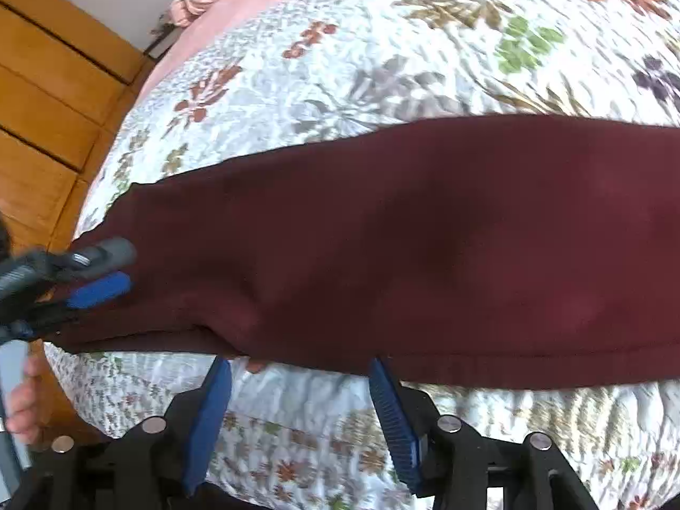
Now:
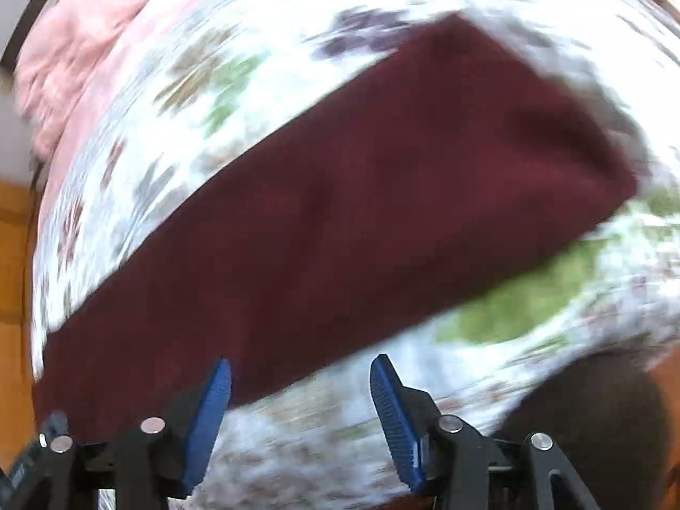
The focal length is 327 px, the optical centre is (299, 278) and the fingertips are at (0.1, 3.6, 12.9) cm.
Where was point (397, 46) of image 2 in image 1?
out of view
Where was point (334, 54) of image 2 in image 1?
[640, 86]
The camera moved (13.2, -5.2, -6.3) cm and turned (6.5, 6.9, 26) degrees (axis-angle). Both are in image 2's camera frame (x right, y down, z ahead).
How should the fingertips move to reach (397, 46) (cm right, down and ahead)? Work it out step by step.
In image 1: out of view, so can't triangulate
Depth by eye ≈ 16.9 cm
Right of the camera ≈ 6.5 cm
Down from the camera ≈ -15.4 cm
Offset = (right, down, depth) - fingertips = (6.5, -15.4, 16.9) - (0.1, 3.6, 12.9) = (6.4, -19.0, 4.0) cm
If I closed now, would that point be between the fingertips? no
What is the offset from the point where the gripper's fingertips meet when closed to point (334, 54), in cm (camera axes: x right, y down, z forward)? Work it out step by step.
In image 1: (640, 86)
Lens distortion: too large to triangulate
Depth by eye ≈ 20.1 cm
Right of the camera ≈ 2.6 cm
Down from the camera ≈ -16.7 cm
Offset = (right, down, depth) - fingertips = (2.6, -16.7, 20.1) - (0.1, 3.6, 12.9) = (2.5, -20.3, 7.2) cm
If I closed now, would that point be between the fingertips? no
